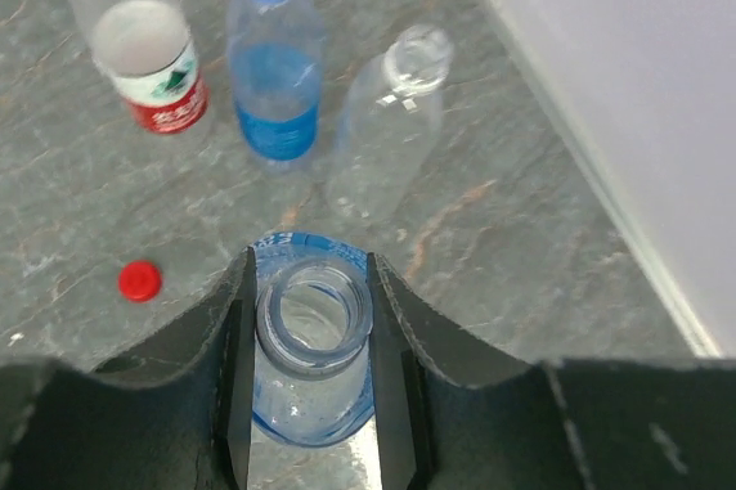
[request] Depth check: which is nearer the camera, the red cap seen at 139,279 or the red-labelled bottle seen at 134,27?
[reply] The red-labelled bottle
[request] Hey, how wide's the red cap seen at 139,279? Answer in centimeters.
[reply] 3.3 centimeters
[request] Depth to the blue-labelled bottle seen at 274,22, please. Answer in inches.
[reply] 10.9 inches
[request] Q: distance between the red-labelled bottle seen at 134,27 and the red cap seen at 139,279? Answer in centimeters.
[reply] 19.6 centimeters
